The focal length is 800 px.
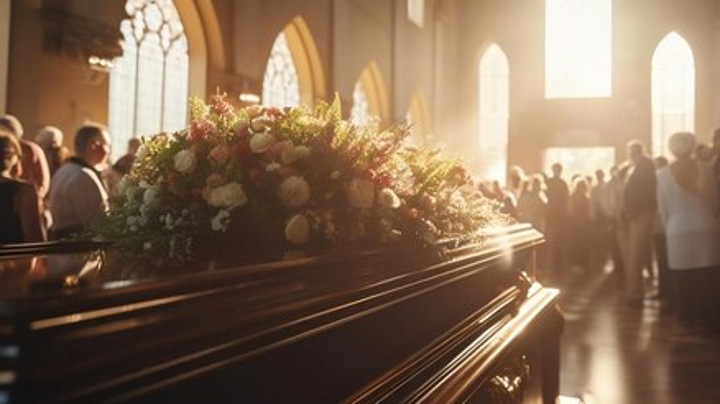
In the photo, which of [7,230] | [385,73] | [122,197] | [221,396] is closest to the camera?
[221,396]

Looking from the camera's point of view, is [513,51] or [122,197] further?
[513,51]

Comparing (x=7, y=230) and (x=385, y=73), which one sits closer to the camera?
(x=7, y=230)

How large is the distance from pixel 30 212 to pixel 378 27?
12.3 meters

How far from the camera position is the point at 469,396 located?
1.66m

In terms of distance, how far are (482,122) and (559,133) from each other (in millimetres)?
2056

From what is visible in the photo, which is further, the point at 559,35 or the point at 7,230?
the point at 559,35

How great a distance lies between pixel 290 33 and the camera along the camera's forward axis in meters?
12.3

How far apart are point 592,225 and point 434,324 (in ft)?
36.7

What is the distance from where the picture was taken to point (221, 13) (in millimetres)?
9794

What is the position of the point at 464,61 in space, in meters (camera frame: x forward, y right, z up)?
(20.65, 2.72, 3.66)

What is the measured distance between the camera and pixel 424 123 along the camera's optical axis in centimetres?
1804

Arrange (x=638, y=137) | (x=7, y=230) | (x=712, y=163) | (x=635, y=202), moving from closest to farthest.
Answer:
(x=7, y=230) < (x=712, y=163) < (x=635, y=202) < (x=638, y=137)

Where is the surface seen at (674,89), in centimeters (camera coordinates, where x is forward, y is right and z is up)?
(1925, 772, 276)

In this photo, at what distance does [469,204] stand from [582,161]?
18.7 m

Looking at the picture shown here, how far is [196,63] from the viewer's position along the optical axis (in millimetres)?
9807

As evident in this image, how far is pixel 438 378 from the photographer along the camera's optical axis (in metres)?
1.45

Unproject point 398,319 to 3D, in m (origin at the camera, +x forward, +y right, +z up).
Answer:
(1.48, 0.07, -0.22)

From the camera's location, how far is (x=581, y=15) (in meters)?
20.1

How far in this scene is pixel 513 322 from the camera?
222cm

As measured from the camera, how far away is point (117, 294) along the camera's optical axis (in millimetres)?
785

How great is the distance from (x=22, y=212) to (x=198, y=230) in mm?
2179

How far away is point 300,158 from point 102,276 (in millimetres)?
708
